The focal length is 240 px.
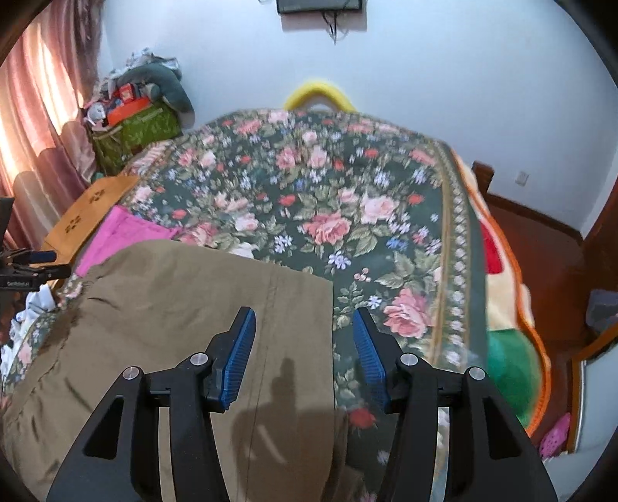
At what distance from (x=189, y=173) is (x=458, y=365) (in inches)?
23.26

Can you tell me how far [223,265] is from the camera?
250mm

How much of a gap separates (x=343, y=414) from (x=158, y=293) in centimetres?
21.3

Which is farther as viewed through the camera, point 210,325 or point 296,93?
point 296,93

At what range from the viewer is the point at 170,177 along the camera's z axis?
0.479 metres

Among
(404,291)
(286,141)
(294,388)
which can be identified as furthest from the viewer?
(286,141)

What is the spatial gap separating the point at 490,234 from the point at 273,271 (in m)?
0.286

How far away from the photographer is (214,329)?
20.8 centimetres

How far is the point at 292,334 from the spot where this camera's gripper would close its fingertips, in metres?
0.092

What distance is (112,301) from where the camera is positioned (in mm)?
204

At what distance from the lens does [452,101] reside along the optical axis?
32.42 inches

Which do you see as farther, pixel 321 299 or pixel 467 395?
pixel 321 299

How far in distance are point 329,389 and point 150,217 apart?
0.466 metres

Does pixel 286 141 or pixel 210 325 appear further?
pixel 286 141

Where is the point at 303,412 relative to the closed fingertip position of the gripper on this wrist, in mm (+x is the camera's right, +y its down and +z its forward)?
(0, 89, 34)

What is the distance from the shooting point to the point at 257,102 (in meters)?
1.168

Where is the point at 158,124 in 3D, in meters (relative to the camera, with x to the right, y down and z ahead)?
(-0.935, -0.851, 1.168)

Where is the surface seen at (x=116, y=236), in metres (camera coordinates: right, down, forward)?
(-0.378, -0.039, 0.378)

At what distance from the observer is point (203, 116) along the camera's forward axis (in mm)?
1313

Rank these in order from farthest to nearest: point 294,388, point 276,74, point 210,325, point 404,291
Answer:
point 276,74 > point 404,291 > point 210,325 > point 294,388

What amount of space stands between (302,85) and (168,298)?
1256 millimetres

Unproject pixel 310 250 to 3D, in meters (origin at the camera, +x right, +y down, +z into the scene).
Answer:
(0.010, -0.008, 0.302)

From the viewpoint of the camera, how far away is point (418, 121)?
98.6 centimetres

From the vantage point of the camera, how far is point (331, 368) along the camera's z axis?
7.62 inches

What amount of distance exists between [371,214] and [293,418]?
266 mm

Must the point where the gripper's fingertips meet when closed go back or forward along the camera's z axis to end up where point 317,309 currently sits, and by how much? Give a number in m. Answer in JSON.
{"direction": "forward", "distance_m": 0.106}

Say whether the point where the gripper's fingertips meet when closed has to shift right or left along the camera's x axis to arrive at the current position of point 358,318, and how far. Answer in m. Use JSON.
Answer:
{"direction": "right", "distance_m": 0.026}
